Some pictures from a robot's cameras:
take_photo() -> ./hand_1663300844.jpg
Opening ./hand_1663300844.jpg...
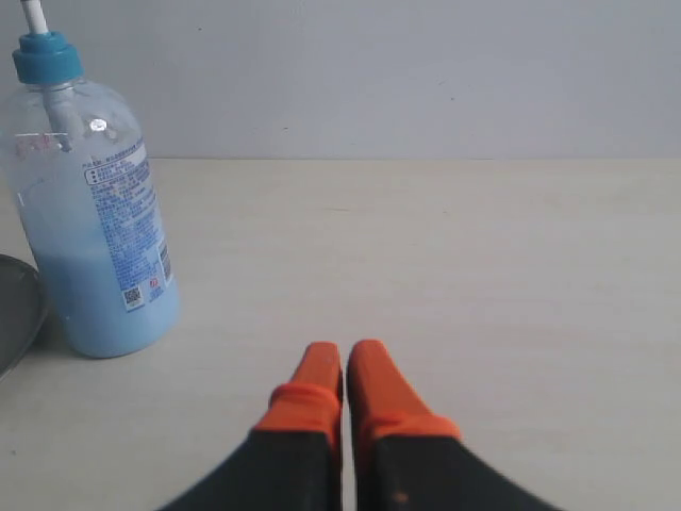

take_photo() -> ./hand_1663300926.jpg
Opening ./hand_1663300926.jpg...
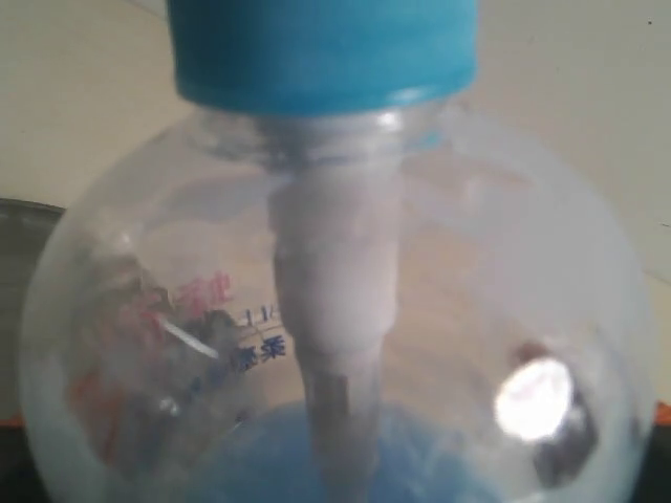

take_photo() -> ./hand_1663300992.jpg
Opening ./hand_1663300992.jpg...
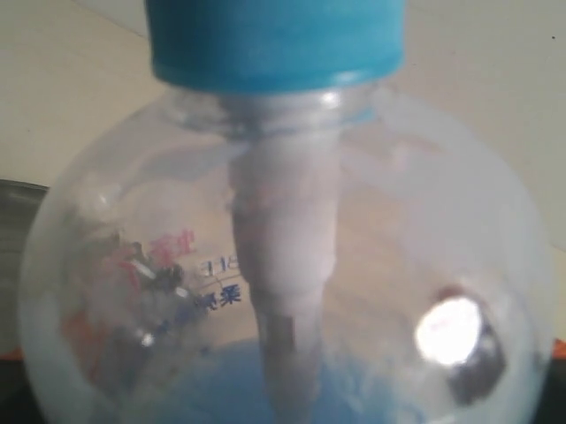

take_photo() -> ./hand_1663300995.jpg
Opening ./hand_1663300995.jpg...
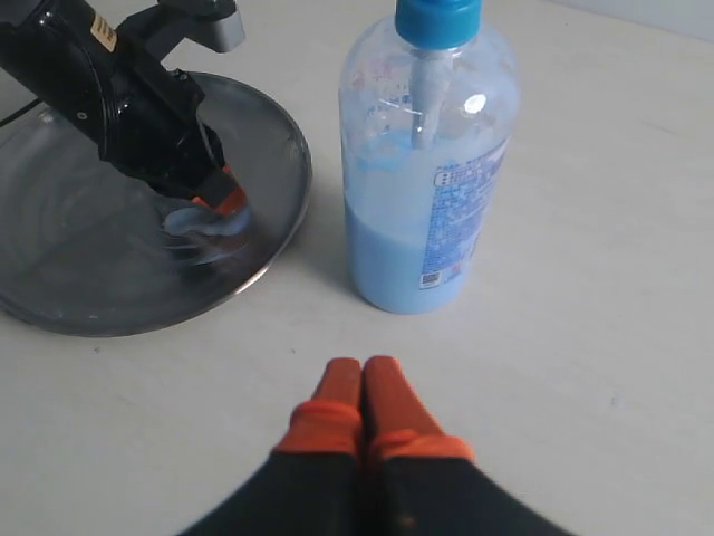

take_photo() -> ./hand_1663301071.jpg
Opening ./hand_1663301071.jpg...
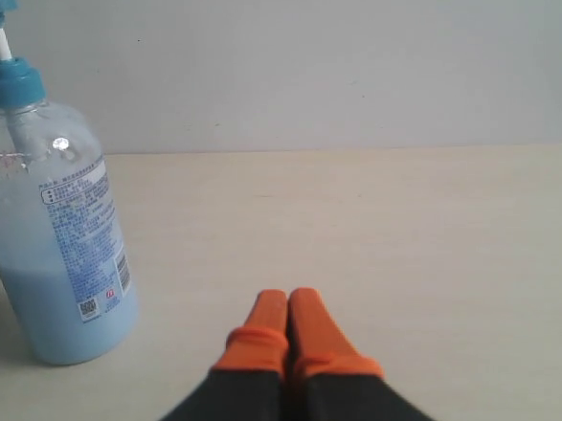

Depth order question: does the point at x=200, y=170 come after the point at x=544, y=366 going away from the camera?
yes

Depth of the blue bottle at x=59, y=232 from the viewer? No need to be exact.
Along the camera's viewing axis, the blue bottle at x=59, y=232 is 303 millimeters out.

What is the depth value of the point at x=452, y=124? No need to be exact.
The point at x=452, y=124 has a depth from the camera of 658 millimeters.

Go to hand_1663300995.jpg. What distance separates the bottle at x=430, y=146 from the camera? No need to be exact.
The bottle at x=430, y=146 is at a depth of 245 millimeters.

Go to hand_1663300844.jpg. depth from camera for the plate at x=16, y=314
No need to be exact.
From where the picture was taken, the plate at x=16, y=314 is about 386 millimeters away.

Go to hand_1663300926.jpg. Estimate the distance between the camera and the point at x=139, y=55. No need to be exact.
The range from the camera to the point at x=139, y=55 is 453 millimeters.

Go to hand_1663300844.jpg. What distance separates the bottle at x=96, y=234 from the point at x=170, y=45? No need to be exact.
The bottle at x=96, y=234 and the point at x=170, y=45 sit about 353 millimeters from each other.

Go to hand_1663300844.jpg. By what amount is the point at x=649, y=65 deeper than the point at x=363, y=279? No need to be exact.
The depth of the point at x=649, y=65 minus the depth of the point at x=363, y=279 comes out to 117 millimeters.

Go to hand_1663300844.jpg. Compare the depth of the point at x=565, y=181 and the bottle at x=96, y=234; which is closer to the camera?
Checking the point at x=565, y=181 against the bottle at x=96, y=234, the one with less depth is the bottle at x=96, y=234.

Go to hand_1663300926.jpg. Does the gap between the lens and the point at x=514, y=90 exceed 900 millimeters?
no

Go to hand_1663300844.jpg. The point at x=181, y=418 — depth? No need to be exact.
The distance from the camera to the point at x=181, y=418 comes out to 324 millimeters.

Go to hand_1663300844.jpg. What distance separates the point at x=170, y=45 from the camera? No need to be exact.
The distance between the lens and the point at x=170, y=45 is 582 millimeters.

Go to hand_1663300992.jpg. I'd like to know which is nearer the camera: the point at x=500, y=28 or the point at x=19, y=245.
Between the point at x=500, y=28 and the point at x=19, y=245, the one more in the foreground is the point at x=19, y=245.

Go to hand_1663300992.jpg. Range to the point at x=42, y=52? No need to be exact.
Measured from the camera, the point at x=42, y=52 is 436 millimeters away.

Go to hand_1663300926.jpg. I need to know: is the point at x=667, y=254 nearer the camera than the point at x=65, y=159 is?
no

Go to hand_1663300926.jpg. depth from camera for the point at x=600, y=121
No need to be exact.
The point at x=600, y=121 has a depth from the camera of 378 millimeters.

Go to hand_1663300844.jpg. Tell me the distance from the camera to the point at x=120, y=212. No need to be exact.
The distance from the camera to the point at x=120, y=212 comes out to 304 millimeters.

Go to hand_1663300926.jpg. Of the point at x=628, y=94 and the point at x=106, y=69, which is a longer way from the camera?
In terms of distance to the camera, between the point at x=628, y=94 and the point at x=106, y=69 the larger belongs to the point at x=106, y=69.

